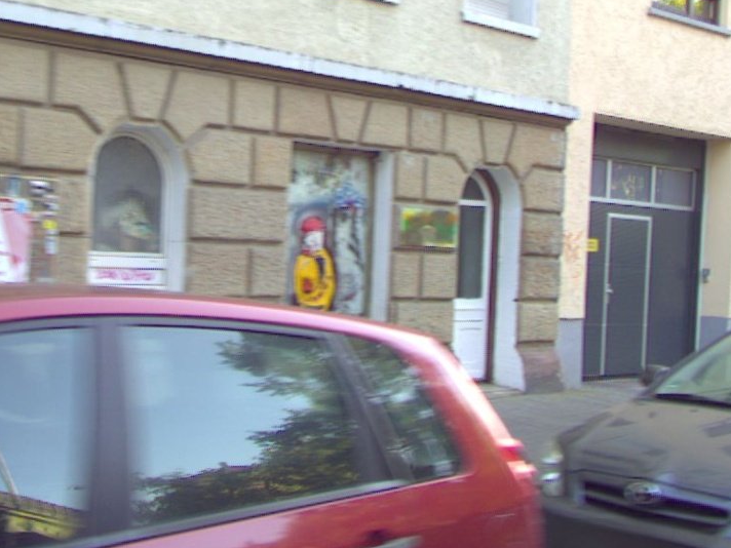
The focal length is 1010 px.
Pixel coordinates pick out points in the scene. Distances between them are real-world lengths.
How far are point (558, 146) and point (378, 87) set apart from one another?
292 cm

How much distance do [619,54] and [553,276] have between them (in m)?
2.73

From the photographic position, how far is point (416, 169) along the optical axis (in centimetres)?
1041

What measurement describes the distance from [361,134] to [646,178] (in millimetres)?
6164

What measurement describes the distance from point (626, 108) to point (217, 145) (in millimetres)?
6177

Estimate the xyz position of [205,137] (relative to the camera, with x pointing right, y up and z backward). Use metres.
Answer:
(-1.36, 1.11, -8.48)

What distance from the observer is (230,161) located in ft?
28.5

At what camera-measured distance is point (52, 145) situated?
7.45 meters

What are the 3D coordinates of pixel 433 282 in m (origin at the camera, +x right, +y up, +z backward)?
(0.63, -0.09, -10.61)

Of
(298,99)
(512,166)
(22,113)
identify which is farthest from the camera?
(512,166)

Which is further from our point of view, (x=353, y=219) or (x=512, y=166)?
(x=512, y=166)

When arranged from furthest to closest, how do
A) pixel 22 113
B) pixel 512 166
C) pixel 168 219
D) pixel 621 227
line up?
pixel 621 227 > pixel 512 166 > pixel 168 219 > pixel 22 113

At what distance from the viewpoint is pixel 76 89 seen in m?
7.57

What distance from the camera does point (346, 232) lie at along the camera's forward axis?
1019 centimetres

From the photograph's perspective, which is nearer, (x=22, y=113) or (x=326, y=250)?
(x=22, y=113)

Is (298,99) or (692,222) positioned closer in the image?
(298,99)

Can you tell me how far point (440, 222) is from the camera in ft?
34.8

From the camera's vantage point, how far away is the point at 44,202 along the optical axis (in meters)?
7.13

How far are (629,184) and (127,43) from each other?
26.0 ft

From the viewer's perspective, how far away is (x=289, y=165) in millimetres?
9601

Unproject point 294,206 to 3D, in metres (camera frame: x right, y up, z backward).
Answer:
(-0.69, 0.62, -9.62)

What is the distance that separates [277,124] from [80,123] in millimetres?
2000

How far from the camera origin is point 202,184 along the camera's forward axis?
28.1 feet
